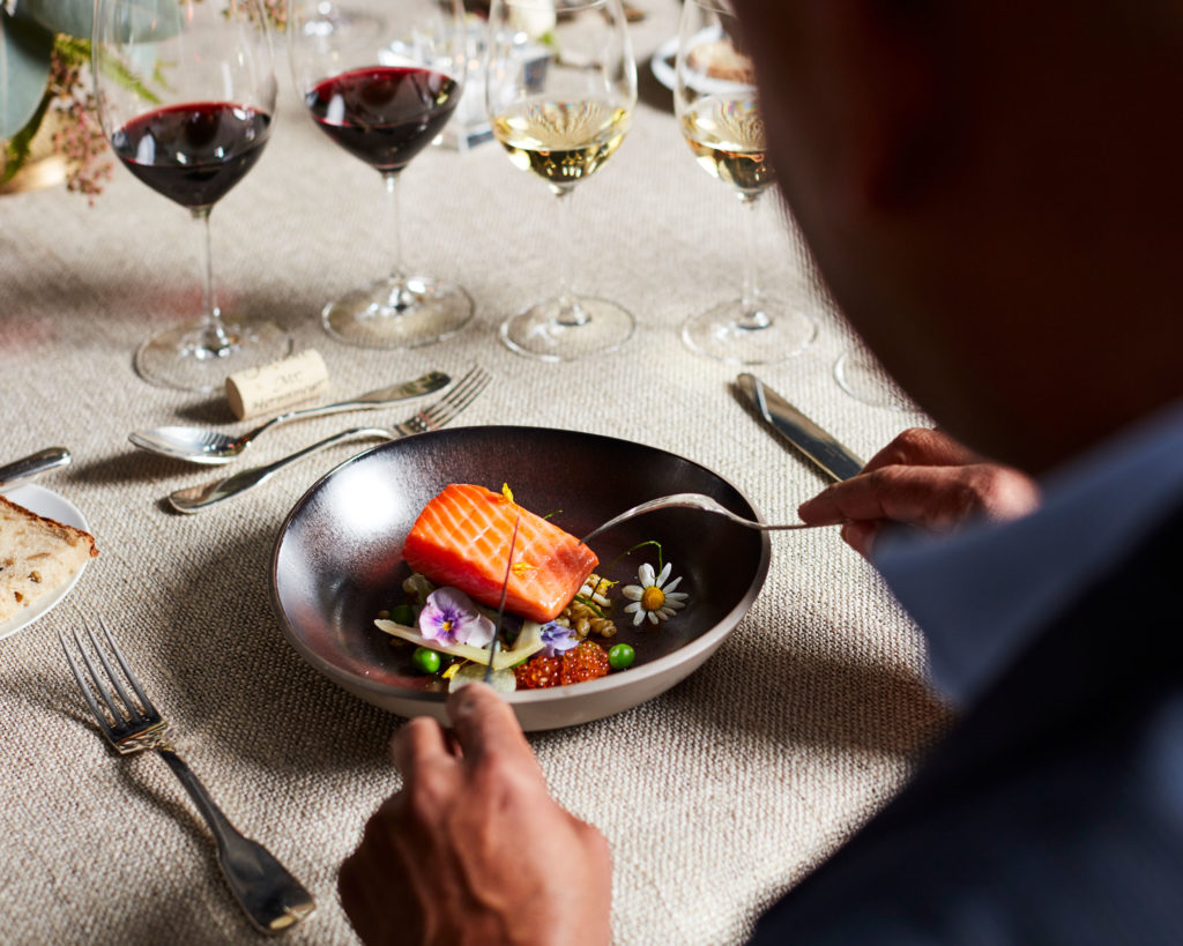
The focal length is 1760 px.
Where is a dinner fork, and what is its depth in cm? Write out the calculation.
Position in the image: (400, 431)
Edge pixels: (173, 506), (490, 379)
Size in pixels = sqrt((490 - 173)^2 + (506 - 379)^2) = 341 px
Actual size: about 16.6 cm
Depth = focal length * actual size / size in pixels = 1760 * 16.6 / 341 = 85.7 cm
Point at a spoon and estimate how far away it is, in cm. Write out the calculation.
Position in the image: (235, 445)
Edge pixels: (140, 447), (449, 379)
Size in pixels = sqrt((449 - 140)^2 + (447 - 379)^2) = 316 px
Actual size: about 15.2 cm
Depth = focal length * actual size / size in pixels = 1760 * 15.2 / 316 = 84.7 cm
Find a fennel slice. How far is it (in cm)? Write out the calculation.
Position in the image: (469, 650)
Edge pixels: (374, 626), (538, 650)
Size in pixels = sqrt((538 - 374)^2 + (650 - 626)^2) = 166 px
Actual size: about 6.4 cm
Depth = focal length * actual size / size in pixels = 1760 * 6.4 / 166 = 67.9 cm
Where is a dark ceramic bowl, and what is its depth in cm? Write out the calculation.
Position in the image: (544, 481)
Edge pixels: (275, 565), (768, 551)
Size in pixels = sqrt((768 - 275)^2 + (565 - 551)^2) = 493 px
Actual size: about 20.7 cm
Depth = focal length * actual size / size in pixels = 1760 * 20.7 / 493 = 73.9 cm
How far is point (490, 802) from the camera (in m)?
0.589
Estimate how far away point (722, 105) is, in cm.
88.5
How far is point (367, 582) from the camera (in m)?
0.731
